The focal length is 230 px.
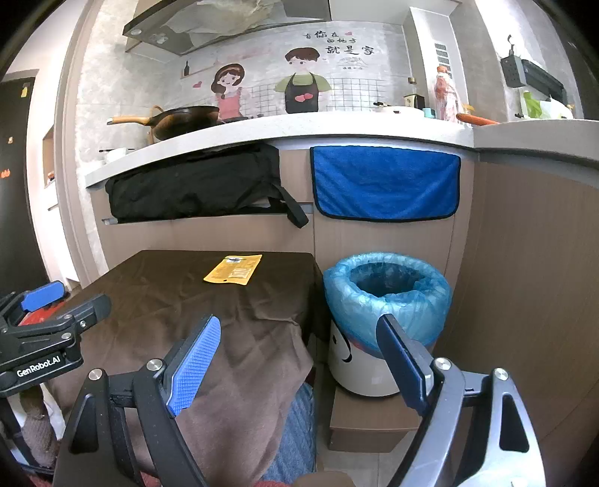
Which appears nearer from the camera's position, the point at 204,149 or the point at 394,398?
the point at 394,398

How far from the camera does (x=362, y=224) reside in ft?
1.736

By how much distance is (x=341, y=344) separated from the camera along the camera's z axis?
434 mm

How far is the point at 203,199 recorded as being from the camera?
0.561m

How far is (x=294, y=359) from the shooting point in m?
0.293

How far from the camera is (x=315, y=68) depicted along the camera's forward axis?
82.7 cm

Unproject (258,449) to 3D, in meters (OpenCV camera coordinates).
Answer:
(-0.039, 0.192, 0.162)

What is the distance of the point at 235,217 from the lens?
58.5 centimetres

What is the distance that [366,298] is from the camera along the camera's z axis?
365 mm

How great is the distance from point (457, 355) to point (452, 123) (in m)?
0.585

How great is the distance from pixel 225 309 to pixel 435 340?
39.0 cm

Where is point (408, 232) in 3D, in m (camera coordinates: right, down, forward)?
(0.268, -0.051, 0.514)

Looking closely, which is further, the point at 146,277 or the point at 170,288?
the point at 146,277

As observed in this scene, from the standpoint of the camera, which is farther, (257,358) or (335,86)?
(335,86)

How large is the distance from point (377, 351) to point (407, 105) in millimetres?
857

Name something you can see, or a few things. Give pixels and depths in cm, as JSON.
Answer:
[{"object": "blue-lined trash bin", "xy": [387, 295], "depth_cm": 36.1}]

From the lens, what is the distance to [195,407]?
0.637ft

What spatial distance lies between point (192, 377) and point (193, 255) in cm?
57.5
